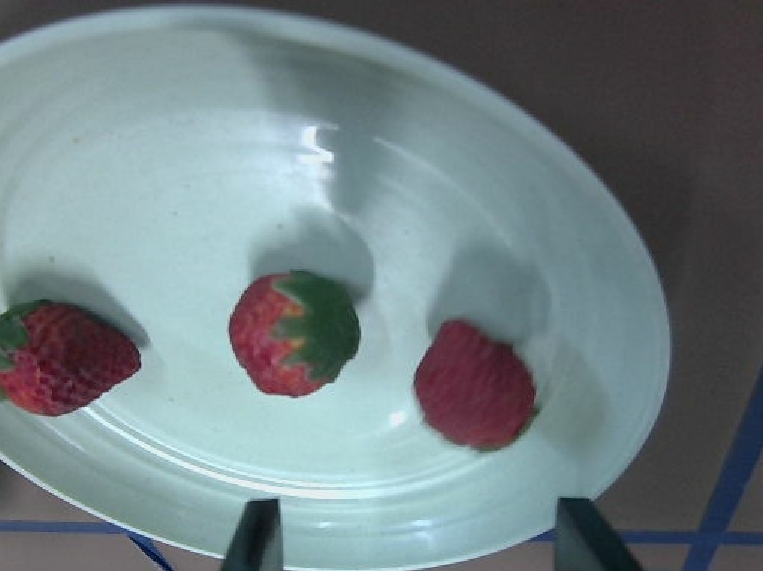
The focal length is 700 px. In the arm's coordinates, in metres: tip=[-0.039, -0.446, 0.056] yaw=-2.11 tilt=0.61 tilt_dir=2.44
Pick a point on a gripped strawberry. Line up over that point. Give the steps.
Gripped strawberry: at (56, 357)
Where the gripper would land: (429, 401)
Error right in the picture ≈ -0.097 m
Error up in the picture ≈ 0.013 m
Picture right, in the arm's axes = (cos(yaw), sin(yaw)) = (cos(-2.11), sin(-2.11)) = (-0.513, -0.858)
Picture up, in the arm's axes = (-sin(yaw), cos(yaw)) = (0.858, -0.513)
Move = error right × picture right + error up × picture up = -0.097 × (-0.513, -0.858) + 0.013 × (0.858, -0.513) = (0.061, 0.077) m
Target = tip + move = (-0.039, -0.446) + (0.061, 0.077) = (0.022, -0.369) m
Distance to move = √(0.061² + 0.077²) = 0.098 m
Lined up to begin with (within 0.02 m)? 0.098 ≥ 0.02, so no
